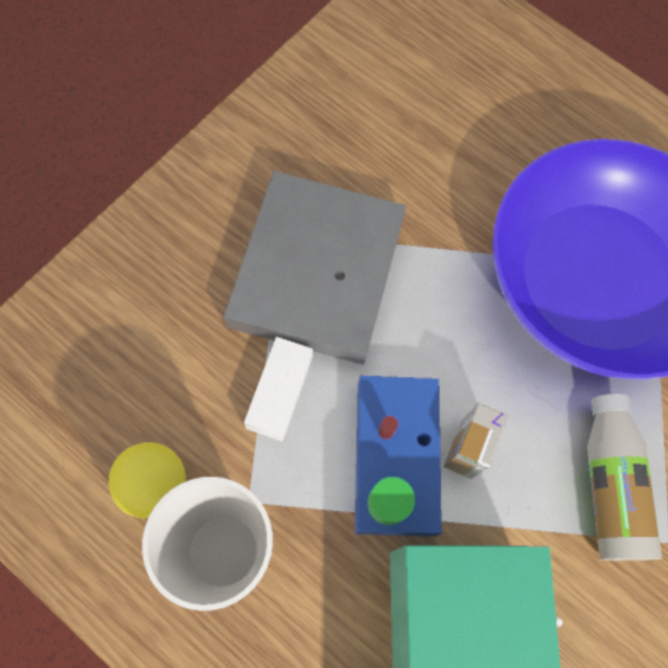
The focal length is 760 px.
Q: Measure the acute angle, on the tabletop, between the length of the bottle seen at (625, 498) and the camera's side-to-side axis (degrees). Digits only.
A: 90
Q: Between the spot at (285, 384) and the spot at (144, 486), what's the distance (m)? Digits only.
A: 0.136
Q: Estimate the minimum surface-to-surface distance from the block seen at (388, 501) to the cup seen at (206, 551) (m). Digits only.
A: 0.071
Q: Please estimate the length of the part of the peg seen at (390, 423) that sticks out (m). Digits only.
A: 0.029
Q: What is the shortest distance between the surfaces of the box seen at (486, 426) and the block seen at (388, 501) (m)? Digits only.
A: 0.007
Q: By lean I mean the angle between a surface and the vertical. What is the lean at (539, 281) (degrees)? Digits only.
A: 90
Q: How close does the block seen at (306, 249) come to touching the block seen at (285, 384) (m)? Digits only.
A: 0.004
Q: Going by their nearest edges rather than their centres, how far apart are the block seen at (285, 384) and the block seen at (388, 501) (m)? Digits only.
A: 0.044
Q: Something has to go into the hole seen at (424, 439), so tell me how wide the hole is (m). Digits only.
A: 0.011
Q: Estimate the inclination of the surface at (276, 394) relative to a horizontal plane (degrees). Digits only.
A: 0
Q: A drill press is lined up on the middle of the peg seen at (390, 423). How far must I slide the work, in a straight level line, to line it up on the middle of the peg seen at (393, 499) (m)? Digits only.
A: 0.056
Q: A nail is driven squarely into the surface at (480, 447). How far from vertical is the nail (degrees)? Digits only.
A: 0
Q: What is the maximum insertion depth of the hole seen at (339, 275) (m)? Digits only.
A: 0.006
